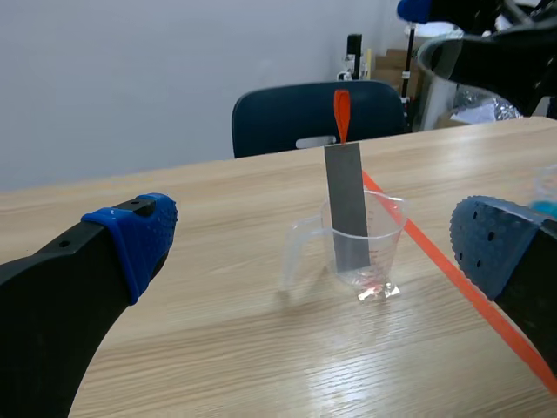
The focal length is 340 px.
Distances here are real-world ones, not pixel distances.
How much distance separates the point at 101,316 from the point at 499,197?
0.606m

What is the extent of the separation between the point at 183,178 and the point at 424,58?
1.626 ft

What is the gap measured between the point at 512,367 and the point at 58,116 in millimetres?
1122

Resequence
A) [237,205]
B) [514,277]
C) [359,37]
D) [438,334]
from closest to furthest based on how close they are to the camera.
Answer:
[514,277] → [438,334] → [237,205] → [359,37]

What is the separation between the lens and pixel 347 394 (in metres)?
0.297

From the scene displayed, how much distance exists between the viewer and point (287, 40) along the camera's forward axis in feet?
5.008

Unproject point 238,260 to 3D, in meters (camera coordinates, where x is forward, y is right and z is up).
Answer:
(0.447, -0.056, -0.059)

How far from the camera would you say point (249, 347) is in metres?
0.340

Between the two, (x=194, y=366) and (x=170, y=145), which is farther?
(x=170, y=145)

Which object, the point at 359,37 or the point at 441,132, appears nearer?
the point at 441,132

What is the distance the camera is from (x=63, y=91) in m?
0.929

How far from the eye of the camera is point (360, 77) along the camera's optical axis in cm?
210.9

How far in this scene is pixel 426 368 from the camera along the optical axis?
314 mm

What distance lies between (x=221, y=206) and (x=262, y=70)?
3.621 feet

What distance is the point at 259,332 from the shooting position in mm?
354

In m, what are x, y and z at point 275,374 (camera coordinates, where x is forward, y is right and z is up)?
(0.315, -0.006, -0.148)

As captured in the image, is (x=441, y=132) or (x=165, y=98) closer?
(x=441, y=132)

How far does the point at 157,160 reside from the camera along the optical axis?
122.8 centimetres

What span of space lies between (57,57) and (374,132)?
2.834 feet

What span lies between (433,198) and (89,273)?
55.3 centimetres

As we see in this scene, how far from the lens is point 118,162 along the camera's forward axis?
1112 mm

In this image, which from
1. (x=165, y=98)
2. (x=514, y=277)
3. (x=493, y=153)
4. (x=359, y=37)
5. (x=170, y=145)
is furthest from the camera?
(x=359, y=37)

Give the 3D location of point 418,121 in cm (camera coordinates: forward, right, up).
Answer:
(270.6, 108.4, 74.5)
